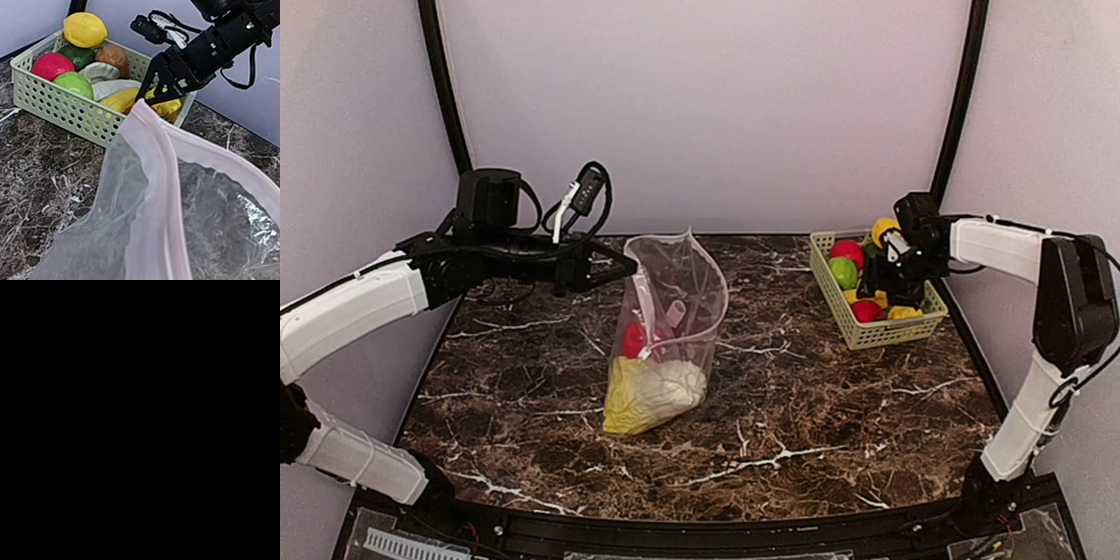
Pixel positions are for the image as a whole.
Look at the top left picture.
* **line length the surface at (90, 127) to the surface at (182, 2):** 38.9 centimetres.
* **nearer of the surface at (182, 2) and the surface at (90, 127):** The surface at (90, 127).
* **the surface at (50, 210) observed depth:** 45.7 centimetres.
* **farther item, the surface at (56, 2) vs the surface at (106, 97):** The surface at (56, 2).
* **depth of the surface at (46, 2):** 75.8 centimetres.
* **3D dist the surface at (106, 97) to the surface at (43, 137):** 13.2 centimetres.
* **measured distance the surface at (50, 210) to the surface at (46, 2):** 51.9 centimetres.
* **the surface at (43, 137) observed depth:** 55.4 centimetres.
